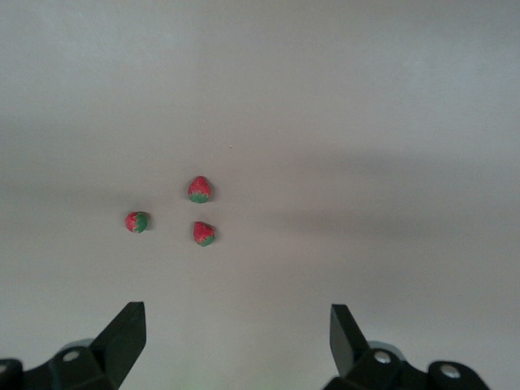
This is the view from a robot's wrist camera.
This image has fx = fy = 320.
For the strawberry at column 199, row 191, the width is 31 millimetres.
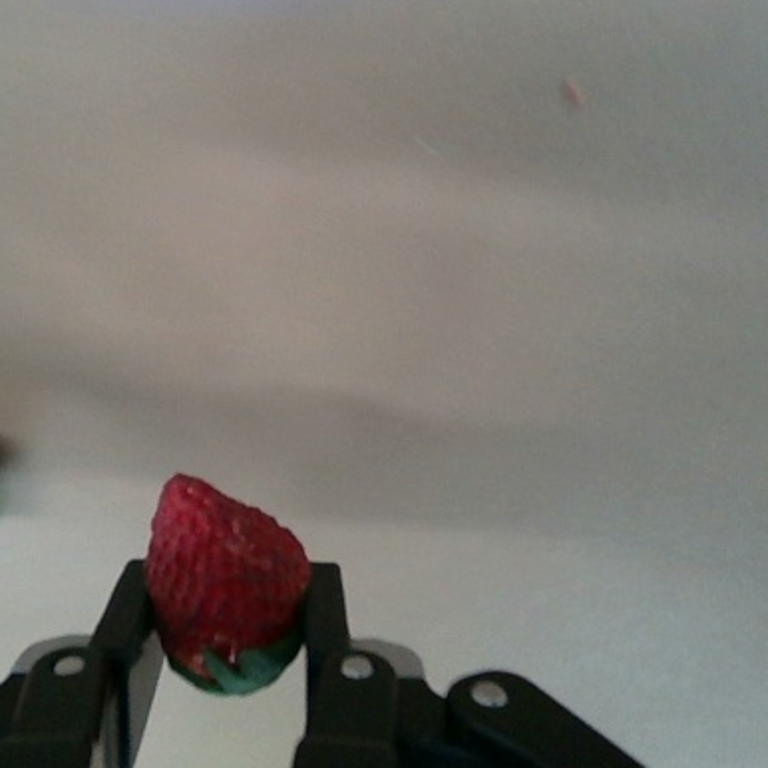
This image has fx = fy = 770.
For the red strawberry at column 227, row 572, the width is 28 millimetres.
